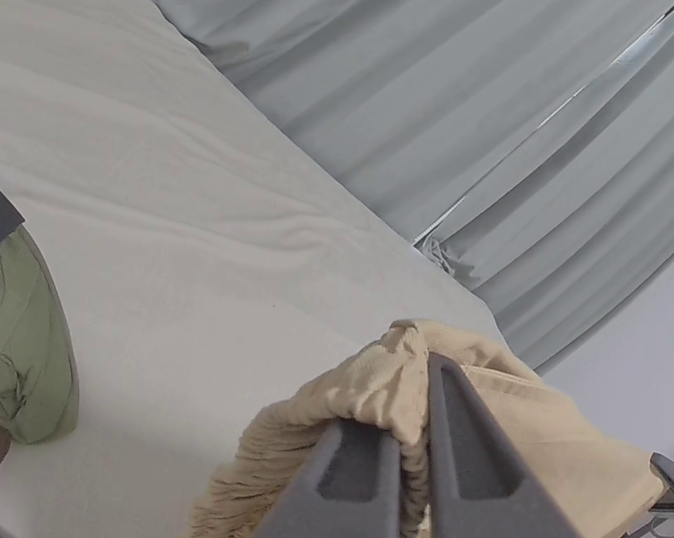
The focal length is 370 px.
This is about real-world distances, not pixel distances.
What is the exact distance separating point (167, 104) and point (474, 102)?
0.925 metres

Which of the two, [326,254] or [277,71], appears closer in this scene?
[326,254]

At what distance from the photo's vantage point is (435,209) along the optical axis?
4.379 ft

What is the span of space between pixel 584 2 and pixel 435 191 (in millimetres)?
878

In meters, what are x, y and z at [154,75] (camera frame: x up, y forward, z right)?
(0.354, 0.634, -0.377)

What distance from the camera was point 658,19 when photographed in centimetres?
82.8

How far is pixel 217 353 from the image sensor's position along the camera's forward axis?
41.4cm

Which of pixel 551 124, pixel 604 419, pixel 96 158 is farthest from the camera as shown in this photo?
pixel 604 419

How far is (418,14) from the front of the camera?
87.2 centimetres

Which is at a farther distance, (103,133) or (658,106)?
(658,106)

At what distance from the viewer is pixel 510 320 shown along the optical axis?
1.747m

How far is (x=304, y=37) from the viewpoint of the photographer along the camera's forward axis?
3.069 ft

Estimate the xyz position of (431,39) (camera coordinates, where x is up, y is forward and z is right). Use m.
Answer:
(0.677, 0.921, 0.268)

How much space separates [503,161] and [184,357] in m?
1.227

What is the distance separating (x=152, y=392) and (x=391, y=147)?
1.040 metres

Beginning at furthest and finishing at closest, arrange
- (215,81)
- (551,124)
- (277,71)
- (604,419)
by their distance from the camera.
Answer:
(604,419)
(551,124)
(277,71)
(215,81)

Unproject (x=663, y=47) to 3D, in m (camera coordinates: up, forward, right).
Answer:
(0.817, 0.908, 1.292)

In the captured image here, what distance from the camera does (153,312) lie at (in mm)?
378

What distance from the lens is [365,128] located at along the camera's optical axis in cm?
111.6

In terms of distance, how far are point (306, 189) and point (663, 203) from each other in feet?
5.684

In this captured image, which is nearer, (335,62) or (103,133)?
(103,133)

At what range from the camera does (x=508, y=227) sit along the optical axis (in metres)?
1.376

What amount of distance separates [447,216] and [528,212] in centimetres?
33.7
